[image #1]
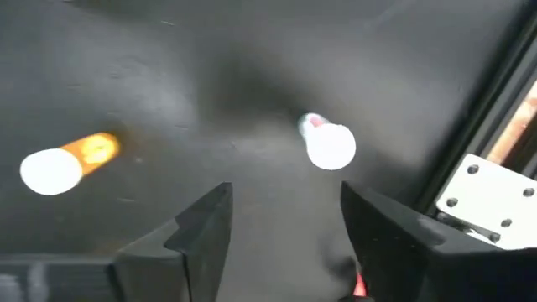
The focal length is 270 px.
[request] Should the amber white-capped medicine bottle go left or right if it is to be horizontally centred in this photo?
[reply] right
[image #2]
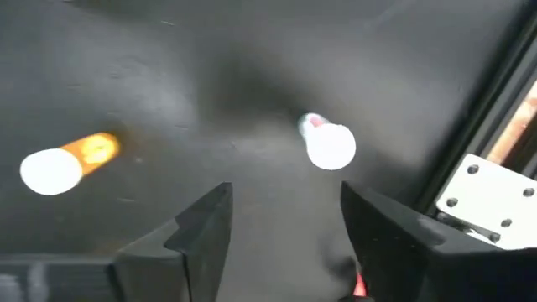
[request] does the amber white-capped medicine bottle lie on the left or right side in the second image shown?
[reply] left
